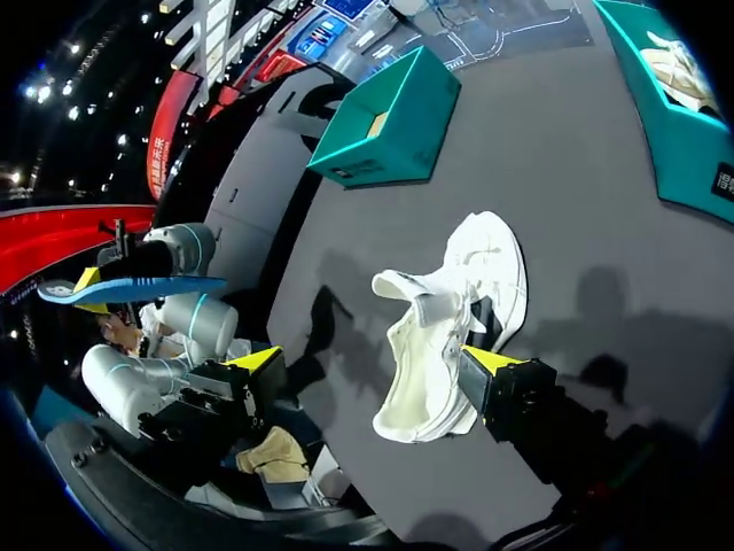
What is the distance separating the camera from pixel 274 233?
244.1 cm

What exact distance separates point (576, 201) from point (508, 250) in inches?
4.92

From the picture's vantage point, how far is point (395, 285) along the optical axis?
0.18 metres

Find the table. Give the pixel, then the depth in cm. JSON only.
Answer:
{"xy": [551, 171], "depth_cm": 25.3}

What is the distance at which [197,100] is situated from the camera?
3777 millimetres

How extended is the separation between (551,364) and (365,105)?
835 mm

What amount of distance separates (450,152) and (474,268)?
0.29 meters

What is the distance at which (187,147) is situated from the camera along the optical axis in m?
1.77

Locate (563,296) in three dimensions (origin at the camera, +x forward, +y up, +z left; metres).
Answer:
(0.210, -0.036, -0.215)

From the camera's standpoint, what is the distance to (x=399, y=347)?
24.4cm

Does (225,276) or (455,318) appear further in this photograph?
(225,276)

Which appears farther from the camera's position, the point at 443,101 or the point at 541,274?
the point at 443,101

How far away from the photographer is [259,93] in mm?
2004

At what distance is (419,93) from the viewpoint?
38.5cm

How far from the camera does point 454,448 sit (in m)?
0.24

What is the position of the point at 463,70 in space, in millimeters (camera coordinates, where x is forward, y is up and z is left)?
(454, 509, -240)

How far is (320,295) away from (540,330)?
0.54 m
